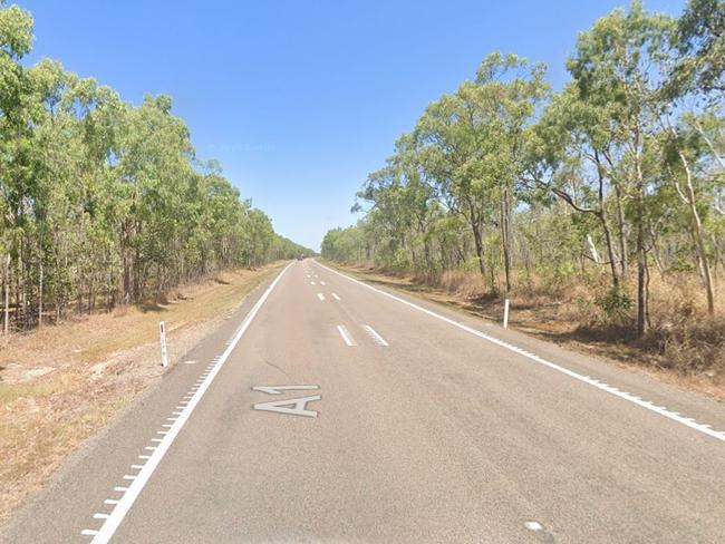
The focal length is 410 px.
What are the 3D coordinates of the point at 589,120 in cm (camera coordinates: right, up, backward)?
(631, 420, -1141)

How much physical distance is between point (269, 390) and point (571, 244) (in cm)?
1489

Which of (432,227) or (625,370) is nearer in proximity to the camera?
(625,370)

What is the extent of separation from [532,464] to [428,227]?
31.4 m

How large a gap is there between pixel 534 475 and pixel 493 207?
23.8 meters

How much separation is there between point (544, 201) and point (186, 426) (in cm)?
1351

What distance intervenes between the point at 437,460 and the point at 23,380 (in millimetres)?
11021

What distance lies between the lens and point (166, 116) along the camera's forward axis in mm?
24828

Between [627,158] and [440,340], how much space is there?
7.85 metres

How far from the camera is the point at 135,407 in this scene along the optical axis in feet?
21.0

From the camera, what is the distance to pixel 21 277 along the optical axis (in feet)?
54.0

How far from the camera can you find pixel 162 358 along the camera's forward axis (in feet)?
31.2

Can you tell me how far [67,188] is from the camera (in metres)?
17.0

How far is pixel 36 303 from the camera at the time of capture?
20484 millimetres

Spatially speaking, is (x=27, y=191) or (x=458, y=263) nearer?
(x=27, y=191)

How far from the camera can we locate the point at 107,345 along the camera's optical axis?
13898 millimetres

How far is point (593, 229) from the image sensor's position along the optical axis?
1514 cm

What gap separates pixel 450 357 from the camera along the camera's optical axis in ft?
29.4

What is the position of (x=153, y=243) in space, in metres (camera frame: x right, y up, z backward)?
(-12.72, 1.73, -24.98)

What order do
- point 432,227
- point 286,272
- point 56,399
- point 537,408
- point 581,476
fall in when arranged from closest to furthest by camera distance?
point 581,476
point 537,408
point 56,399
point 432,227
point 286,272

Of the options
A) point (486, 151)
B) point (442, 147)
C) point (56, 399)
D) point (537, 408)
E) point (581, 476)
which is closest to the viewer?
point (581, 476)

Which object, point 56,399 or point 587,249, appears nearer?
point 56,399

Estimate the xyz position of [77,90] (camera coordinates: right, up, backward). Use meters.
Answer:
(-11.73, 7.46, -16.91)
